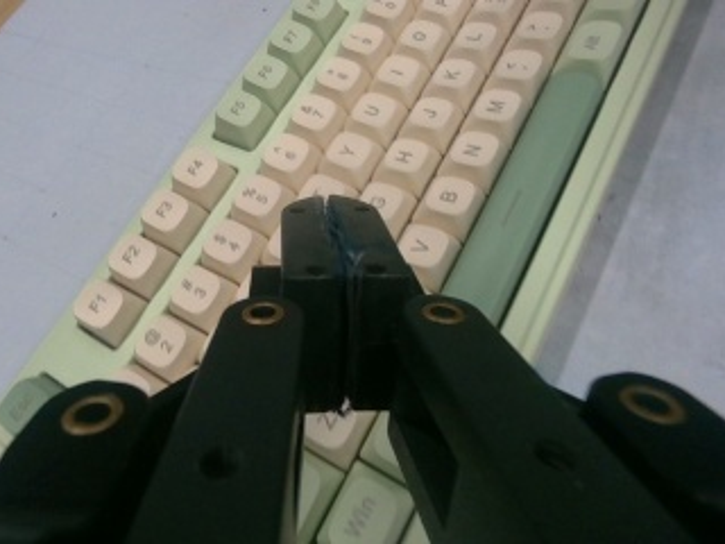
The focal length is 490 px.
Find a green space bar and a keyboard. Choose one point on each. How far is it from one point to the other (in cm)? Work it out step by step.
Green space bar: pixel (495, 257), depth ~ 13.9 cm
Keyboard: pixel (447, 109), depth ~ 16.4 cm
Gap in the image plane ~ 5.0 cm
Depth gap = 16.4 - 13.9 = 2.5 cm
Total distance = sqrt(gap in the image plane**2 + depth gap**2) = sqrt(5.0**2 + 2.5**2) = 5.6 cm
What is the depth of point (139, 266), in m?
0.162
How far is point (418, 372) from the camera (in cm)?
7.3
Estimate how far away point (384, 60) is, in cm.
18.3
